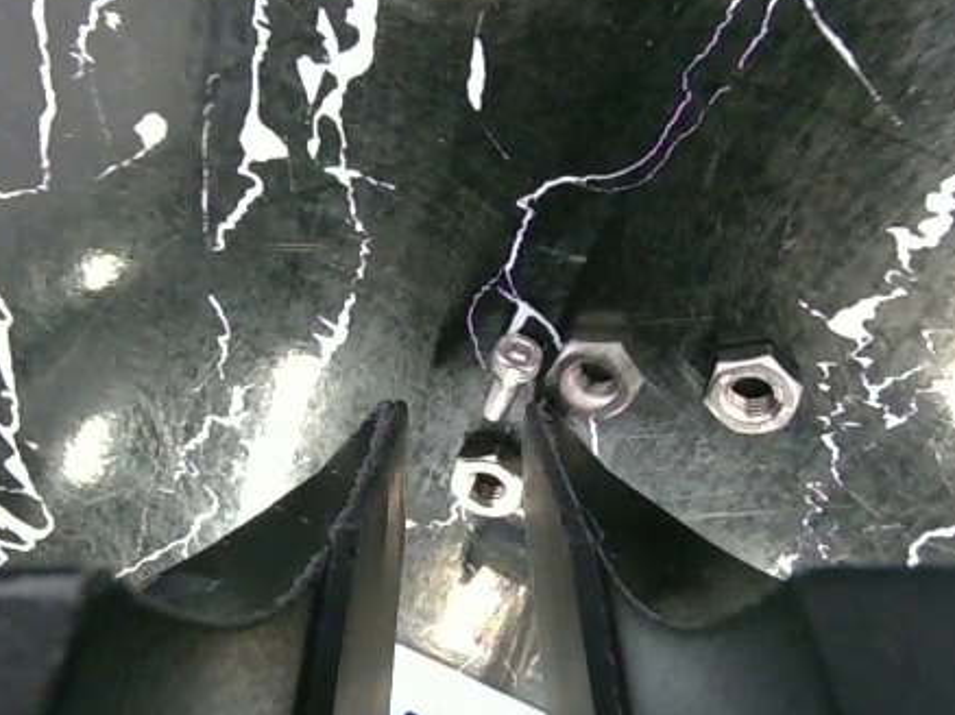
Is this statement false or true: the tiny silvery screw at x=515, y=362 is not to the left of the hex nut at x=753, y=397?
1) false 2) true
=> 1)
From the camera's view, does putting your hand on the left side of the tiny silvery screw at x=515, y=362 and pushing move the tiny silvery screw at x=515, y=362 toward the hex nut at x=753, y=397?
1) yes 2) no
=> 1)
